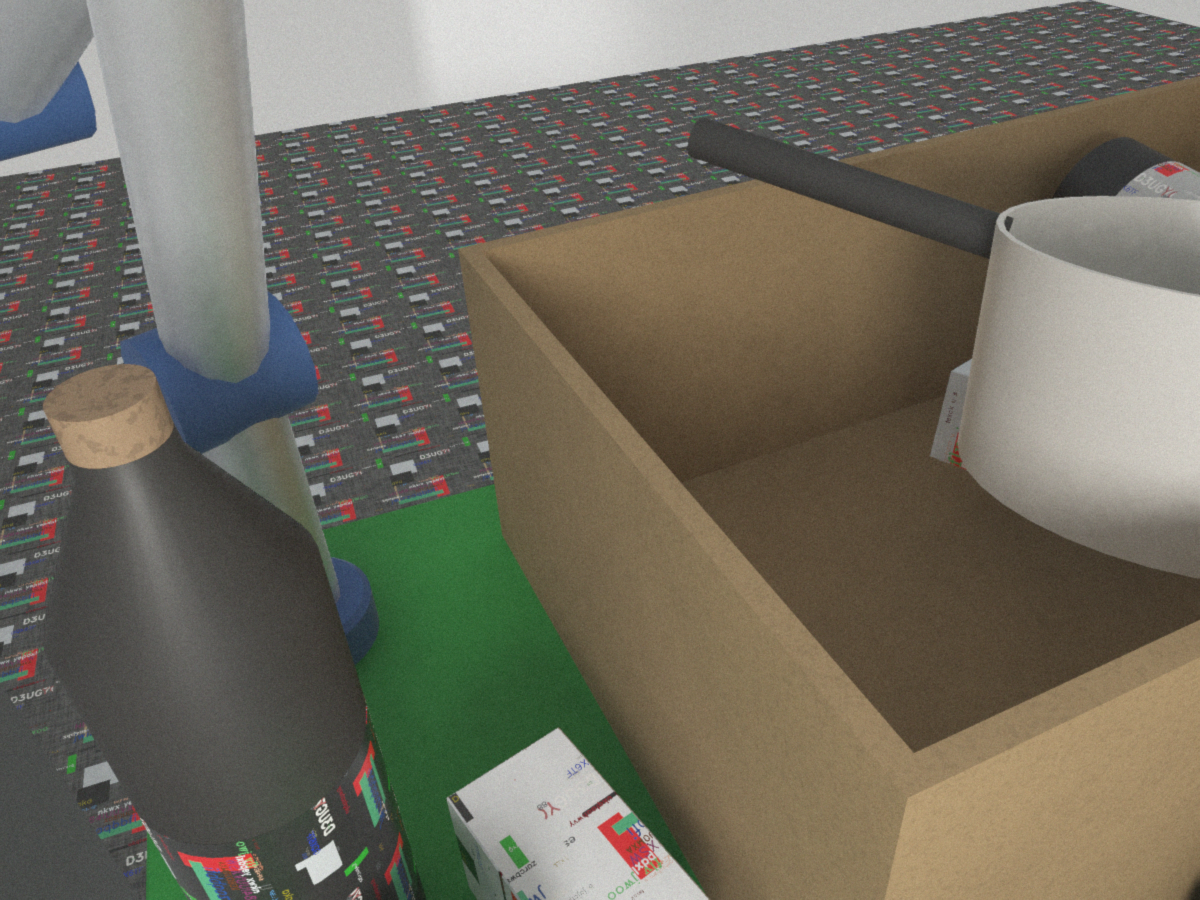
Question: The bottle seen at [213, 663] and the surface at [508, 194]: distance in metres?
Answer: 3.578 m.

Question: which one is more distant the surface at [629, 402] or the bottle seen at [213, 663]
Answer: The surface at [629, 402].

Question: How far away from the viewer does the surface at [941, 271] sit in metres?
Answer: 0.714 m.

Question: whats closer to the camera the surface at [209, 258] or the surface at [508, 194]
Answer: The surface at [209, 258].

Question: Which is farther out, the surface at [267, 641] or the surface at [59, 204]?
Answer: The surface at [59, 204].

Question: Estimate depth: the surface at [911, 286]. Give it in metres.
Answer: 0.710 m.

